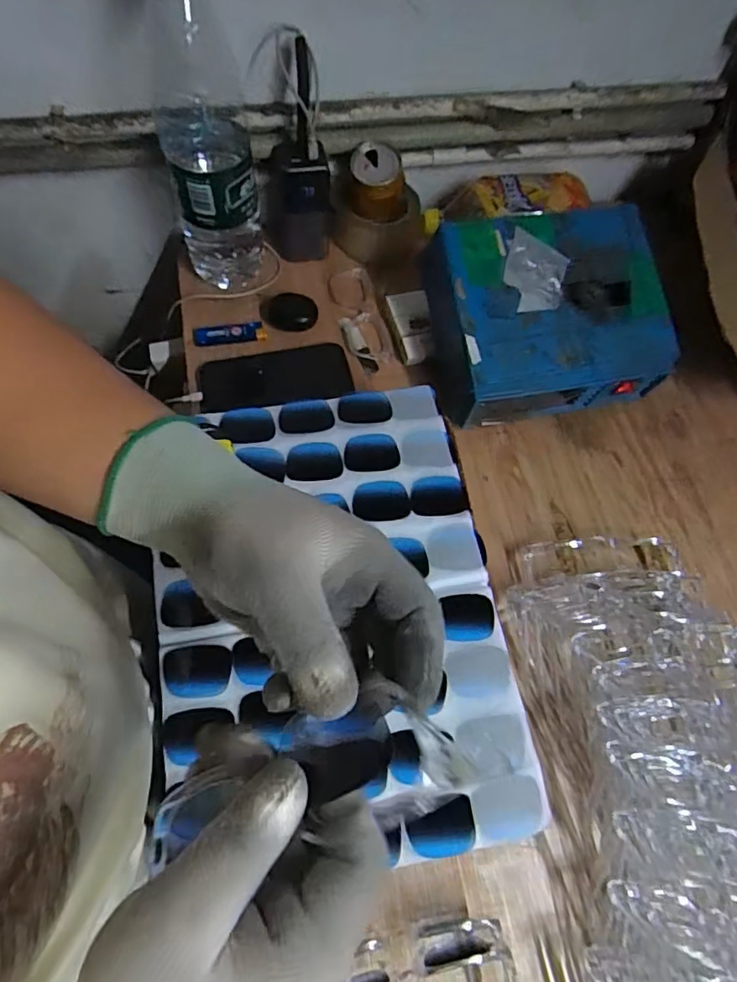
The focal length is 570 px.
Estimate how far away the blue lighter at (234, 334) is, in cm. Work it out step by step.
Opposite edges: (192, 338), (266, 330)
True size: about 8.7 cm
Size in pixels = sqrt((266 - 192)^2 + (338 - 330)^2) = 74 px
Distance from the camera = focal length * true size / size in pixels = 570 * 8.7 / 74 = 67.0 cm
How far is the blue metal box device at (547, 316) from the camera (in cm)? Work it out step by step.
Opposite edges: (431, 330), (667, 301)
True size: about 26.2 cm
Size in pixels = sqrt((667 - 431)^2 + (330 - 301)^2) = 238 px
Distance from the camera = focal length * true size / size in pixels = 570 * 26.2 / 238 = 62.7 cm
